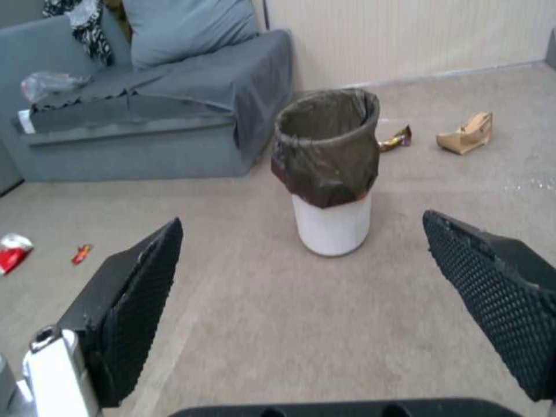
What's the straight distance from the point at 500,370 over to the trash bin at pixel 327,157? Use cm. It's about 39.7 centimeters.
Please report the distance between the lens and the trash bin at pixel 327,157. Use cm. The camera is 57.2 centimeters from the trash bin at pixel 327,157.
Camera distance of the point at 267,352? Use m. 0.551 meters or so.
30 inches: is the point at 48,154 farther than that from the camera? Yes
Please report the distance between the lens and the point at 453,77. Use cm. Roughly 141.3 centimeters.
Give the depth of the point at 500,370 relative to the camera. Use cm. It's about 45.7 centimeters away.
